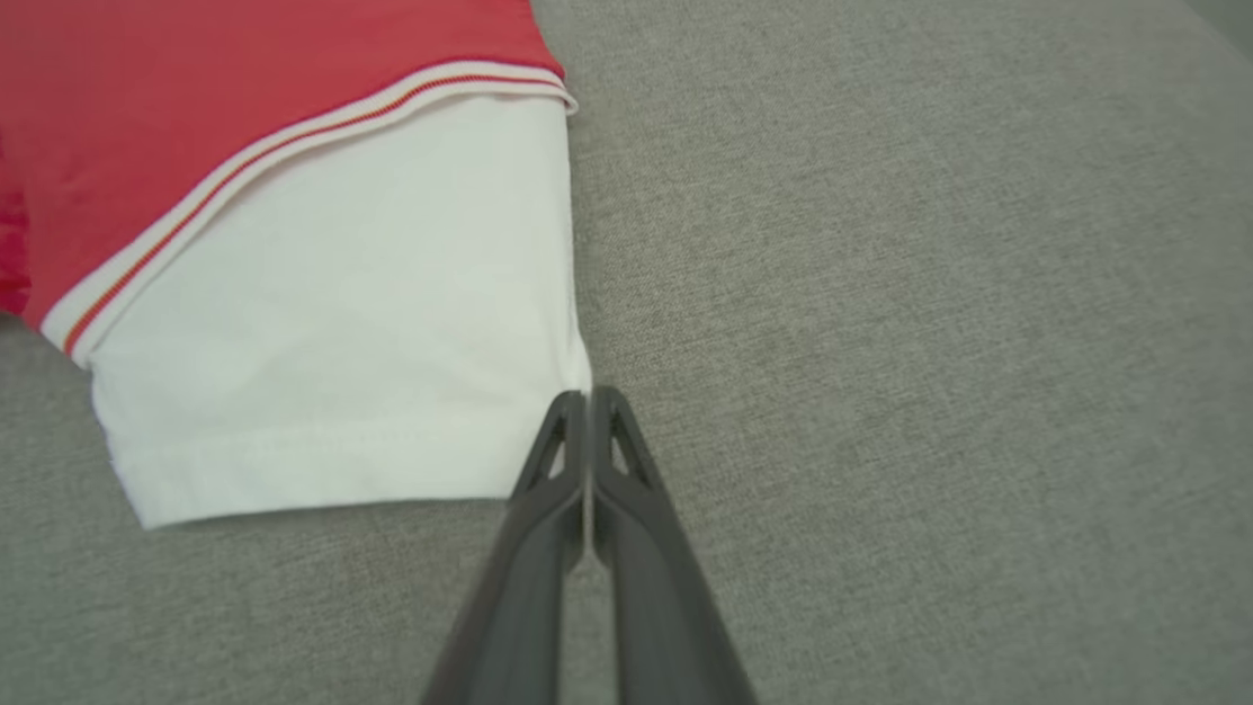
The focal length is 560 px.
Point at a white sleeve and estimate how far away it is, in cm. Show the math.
Position in the image: (334, 365)
Edges: (108, 334), (572, 288)
Span in pixels = √((572 - 108)² + (334 - 288)²) = 466 px
Actual span ≈ 12.0 cm
Depth = focal length × actual span / span in pixels = 560 × 12.0 / 466 = 14.4 cm
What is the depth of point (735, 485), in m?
0.133
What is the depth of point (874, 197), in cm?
16.2
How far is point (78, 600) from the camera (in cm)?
12.9
